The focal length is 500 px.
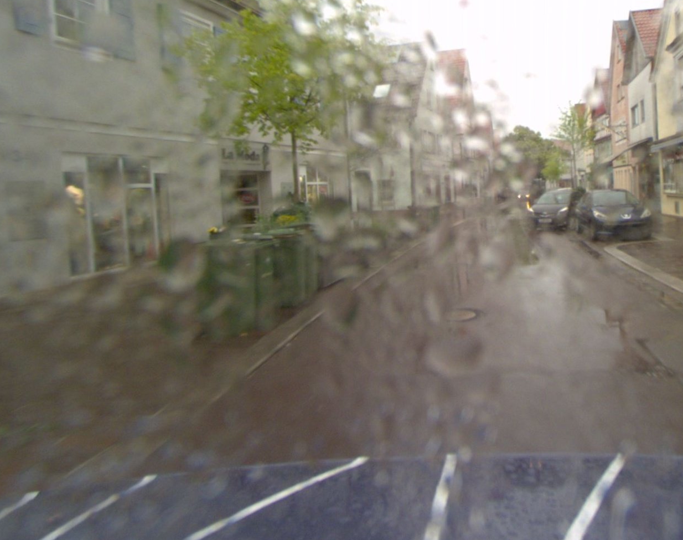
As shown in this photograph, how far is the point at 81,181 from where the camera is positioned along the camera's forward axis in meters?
9.81

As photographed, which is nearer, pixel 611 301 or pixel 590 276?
pixel 611 301

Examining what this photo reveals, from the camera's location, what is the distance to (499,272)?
10.3 metres

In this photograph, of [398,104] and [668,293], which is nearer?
[668,293]

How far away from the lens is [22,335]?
7.76 m

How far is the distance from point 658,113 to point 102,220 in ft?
73.1

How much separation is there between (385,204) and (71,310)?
75.4 feet

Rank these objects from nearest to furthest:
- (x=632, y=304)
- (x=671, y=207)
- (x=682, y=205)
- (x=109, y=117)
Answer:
(x=632, y=304), (x=109, y=117), (x=682, y=205), (x=671, y=207)

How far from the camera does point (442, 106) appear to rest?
33935 millimetres

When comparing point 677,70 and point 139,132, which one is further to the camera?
point 677,70

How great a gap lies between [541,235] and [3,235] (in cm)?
1464

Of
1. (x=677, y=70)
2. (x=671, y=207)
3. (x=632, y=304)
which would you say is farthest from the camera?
(x=671, y=207)

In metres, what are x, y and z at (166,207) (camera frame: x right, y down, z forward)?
(-3.44, -1.35, 11.49)

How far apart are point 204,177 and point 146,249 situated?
6.51 feet

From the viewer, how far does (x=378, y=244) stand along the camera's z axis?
12780 mm

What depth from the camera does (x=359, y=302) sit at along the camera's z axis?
8427mm

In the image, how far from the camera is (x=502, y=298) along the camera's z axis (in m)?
7.76

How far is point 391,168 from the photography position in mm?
30099

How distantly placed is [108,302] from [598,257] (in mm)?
10042

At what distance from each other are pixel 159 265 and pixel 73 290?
2001 mm

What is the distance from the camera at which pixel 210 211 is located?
12.5m

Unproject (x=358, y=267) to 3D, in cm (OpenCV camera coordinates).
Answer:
(48, -6, 1064)

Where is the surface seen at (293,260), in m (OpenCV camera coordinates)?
(-0.55, -0.15, 7.29)
